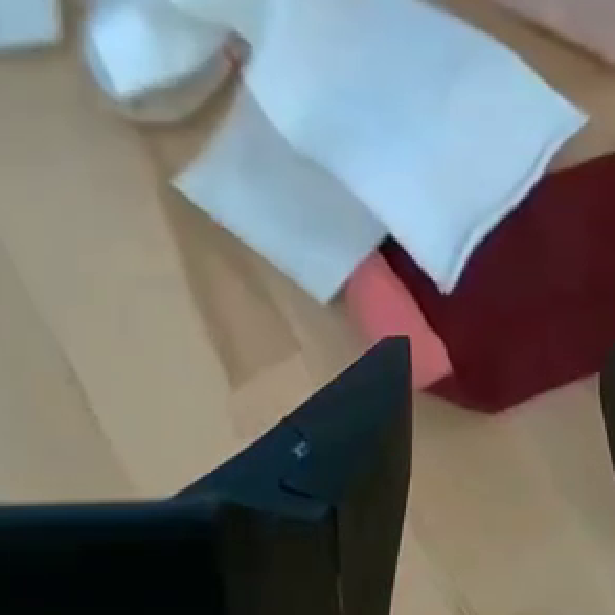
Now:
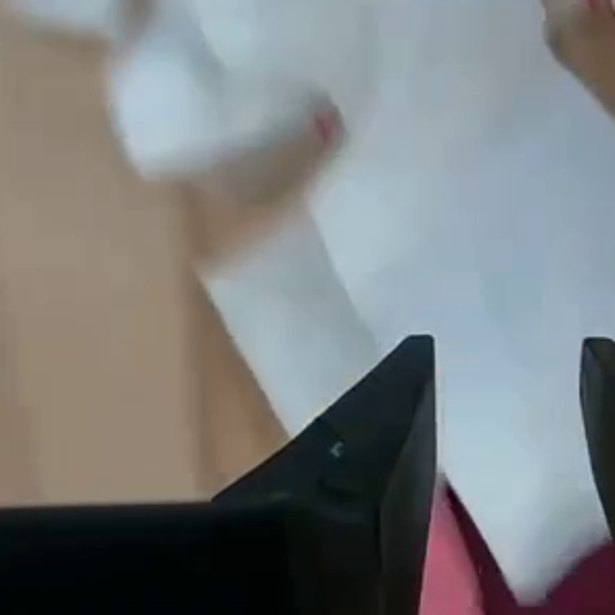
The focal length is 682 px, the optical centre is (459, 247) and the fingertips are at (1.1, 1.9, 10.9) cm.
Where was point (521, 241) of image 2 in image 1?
[385, 83]
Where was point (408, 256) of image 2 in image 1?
[317, 109]
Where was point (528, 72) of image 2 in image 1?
out of view
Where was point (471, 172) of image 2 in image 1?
[341, 53]
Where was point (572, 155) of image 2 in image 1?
[400, 28]
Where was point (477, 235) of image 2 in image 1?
[357, 87]
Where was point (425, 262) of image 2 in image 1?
[329, 110]
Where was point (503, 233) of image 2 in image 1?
[372, 82]
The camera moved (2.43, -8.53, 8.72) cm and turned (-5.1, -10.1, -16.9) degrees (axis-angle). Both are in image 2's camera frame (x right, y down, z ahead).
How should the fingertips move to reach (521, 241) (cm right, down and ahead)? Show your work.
Same point in image 1: (385, 83)
Lens distortion: small
With the camera's turn undone = (385, 83) rotated by (5.1, 10.1, 16.9) degrees = (565, 20)
Shift in y = 20 - 241 = -221 px
Pixels from centre = 20 - 247 = -227 px
Depth = (focal length * move down - pixels from centre * move ahead) / shift = (682 * (-8.53) - (-227) * 8.72) / (-221) = (-5817.46 - (-1979.44)) / (-221) = -3838.02 / (-221) = 17.4 cm
Right of the camera = (x - centre x) * depth / focal length = (521 - 459) * 17.4 / 682 = 1.6 cm
Down from the camera = (y - centre y) * depth / focal length = (241 - 247) * 17.4 / 682 = -0.2 cm
From the fingertips = (right, down, depth) - fingertips = (1.6, -0.2, 17.4) - (1.1, 1.9, 10.9) = (0.5, -2.1, 6.5) cm
Would closing now pinch that exact spot? no
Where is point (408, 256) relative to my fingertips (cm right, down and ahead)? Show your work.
Same point in image 1: (317, 109)
Lens distortion: small
With the camera's turn undone = (317, 109) rotated by (5.1, 10.1, 16.9) degrees = (491, 30)
Shift in y = 30 - 256 = -226 px
Pixels from centre = 30 - 247 = -217 px
Depth = (focal length * move down - pixels from centre * move ahead) / shift = (682 * (-8.53) - (-217) * 8.72) / (-226) = (-5817.46 - (-1892.24)) / (-226) = -3925.22 / (-226) = 17.4 cm
Right of the camera = (x - centre x) * depth / focal length = (408 - 459) * 17.4 / 682 = -1.3 cm
Down from the camera = (y - centre y) * depth / focal length = (256 - 247) * 17.4 / 682 = 0.2 cm
From the fingertips = (right, down, depth) - fingertips = (-1.3, 0.2, 17.4) - (1.1, 1.9, 10.9) = (-2.4, -1.7, 6.5) cm
Would closing now pinch that exact spot? no
